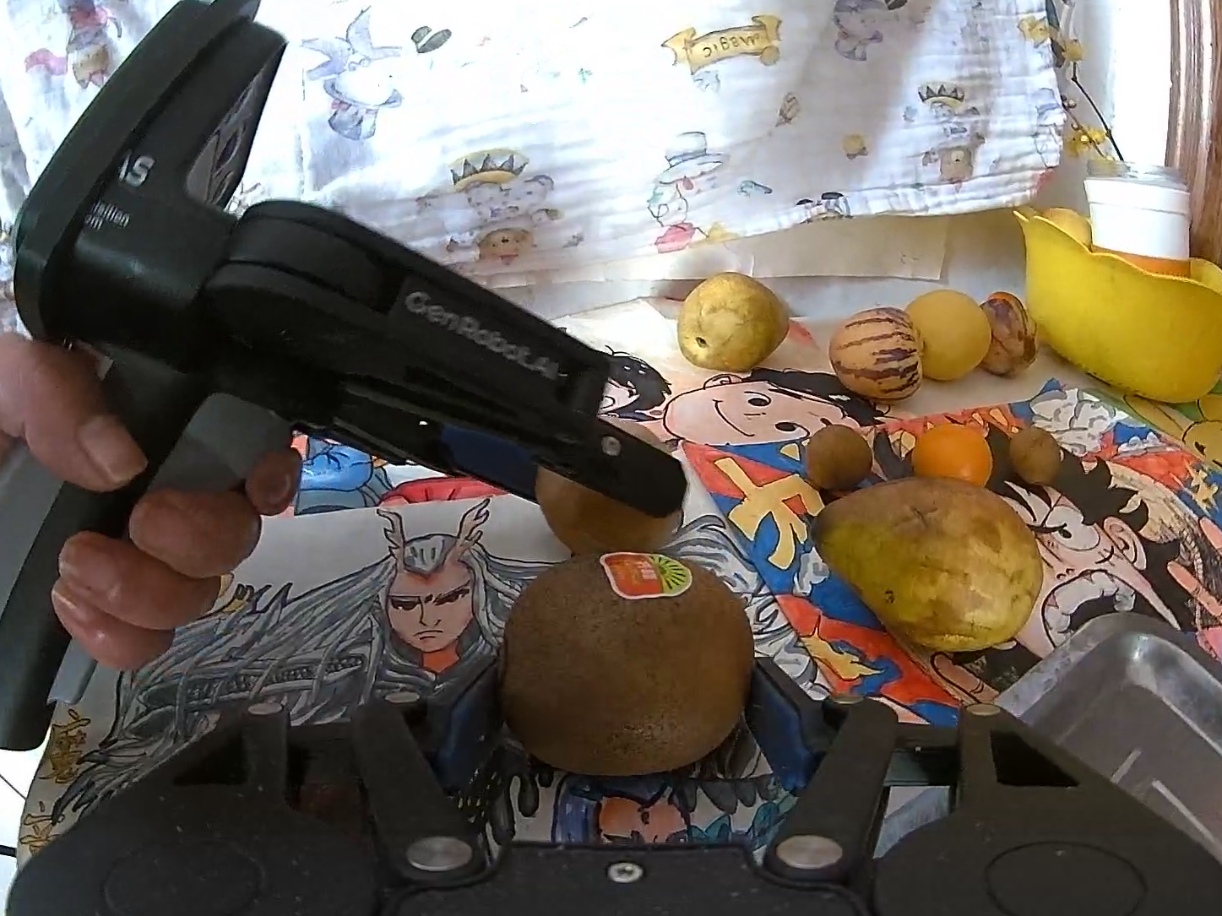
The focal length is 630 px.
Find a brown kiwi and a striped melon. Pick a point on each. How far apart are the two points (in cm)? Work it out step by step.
Brown kiwi: pixel (627, 664), depth ≈ 11.8 cm
Striped melon: pixel (877, 354), depth ≈ 29.2 cm
Difference in the image plane ≈ 16.7 cm
Depth difference = 29.2 - 11.8 = 17.4 cm
Total distance = √(difference in the image plane² + depth difference²) = √(16.7² + 17.4²) = 24.1 cm
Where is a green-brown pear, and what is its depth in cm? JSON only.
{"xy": [931, 563], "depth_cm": 16.2}
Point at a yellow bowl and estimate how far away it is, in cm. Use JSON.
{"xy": [1126, 335], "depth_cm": 29.8}
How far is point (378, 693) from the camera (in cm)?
17.2
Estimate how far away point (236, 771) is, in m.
0.071
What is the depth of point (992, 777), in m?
0.065
